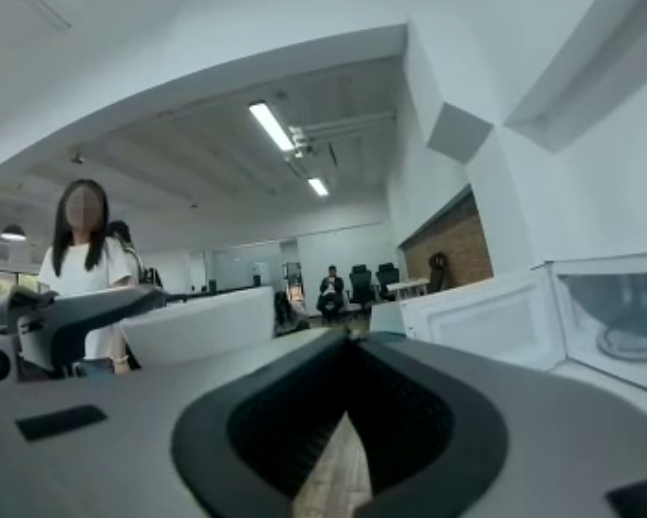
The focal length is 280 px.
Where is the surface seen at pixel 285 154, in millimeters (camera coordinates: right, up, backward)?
(-541, 1413, -3633)

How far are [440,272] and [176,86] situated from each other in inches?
100.63

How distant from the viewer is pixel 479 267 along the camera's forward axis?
1739mm

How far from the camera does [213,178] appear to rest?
184.70 inches

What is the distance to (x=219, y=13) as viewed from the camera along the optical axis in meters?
1.094

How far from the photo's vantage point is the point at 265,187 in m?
4.843

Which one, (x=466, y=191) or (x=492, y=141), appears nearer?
(x=492, y=141)

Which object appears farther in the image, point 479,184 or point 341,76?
point 341,76

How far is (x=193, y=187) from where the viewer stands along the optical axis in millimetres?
4927

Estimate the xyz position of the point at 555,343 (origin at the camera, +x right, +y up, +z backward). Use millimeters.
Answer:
(509, -217, -519)

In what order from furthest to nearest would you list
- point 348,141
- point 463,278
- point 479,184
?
point 348,141 → point 463,278 → point 479,184

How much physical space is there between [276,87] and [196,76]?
1589mm

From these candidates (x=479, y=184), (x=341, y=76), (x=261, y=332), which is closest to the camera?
(x=261, y=332)

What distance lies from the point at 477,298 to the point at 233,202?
496.9cm

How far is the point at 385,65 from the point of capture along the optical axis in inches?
87.70

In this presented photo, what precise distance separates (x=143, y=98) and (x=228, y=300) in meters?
1.669

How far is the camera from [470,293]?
0.562 m

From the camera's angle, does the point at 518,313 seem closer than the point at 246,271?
Yes

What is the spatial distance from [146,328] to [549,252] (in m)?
0.973

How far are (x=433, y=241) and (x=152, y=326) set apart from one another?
9.781 ft

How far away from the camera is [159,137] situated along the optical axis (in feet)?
10.829

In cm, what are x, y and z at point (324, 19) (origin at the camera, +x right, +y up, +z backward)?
(-1.7, 108.0, -97.9)

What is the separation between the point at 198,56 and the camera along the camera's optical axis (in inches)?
43.54
